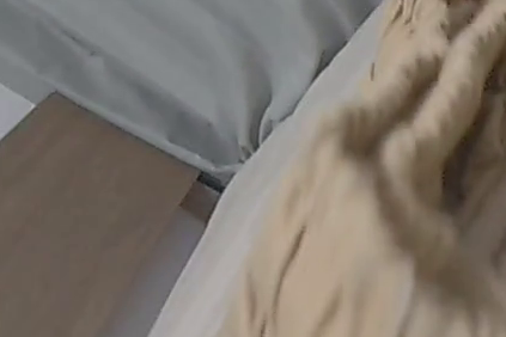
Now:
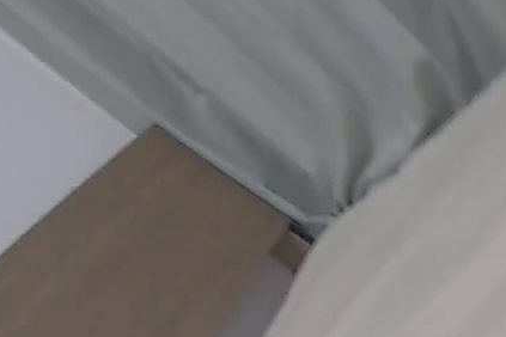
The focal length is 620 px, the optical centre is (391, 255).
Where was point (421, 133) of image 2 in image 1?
[316, 66]
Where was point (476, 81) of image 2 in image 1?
[366, 7]
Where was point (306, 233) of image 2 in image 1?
[215, 183]
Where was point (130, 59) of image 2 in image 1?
[23, 27]
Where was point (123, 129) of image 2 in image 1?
[21, 99]
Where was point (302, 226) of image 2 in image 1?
[210, 176]
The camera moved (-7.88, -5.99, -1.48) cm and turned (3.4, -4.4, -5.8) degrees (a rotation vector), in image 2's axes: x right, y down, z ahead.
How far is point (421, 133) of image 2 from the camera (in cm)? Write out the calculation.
Match in image 1: (316, 66)
Lens distortion: too large to triangulate
Depth ≈ 118.9 cm
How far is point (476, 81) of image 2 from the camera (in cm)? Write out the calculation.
Match in image 1: (366, 7)
Lens distortion: too large to triangulate
Depth ≈ 112.5 cm
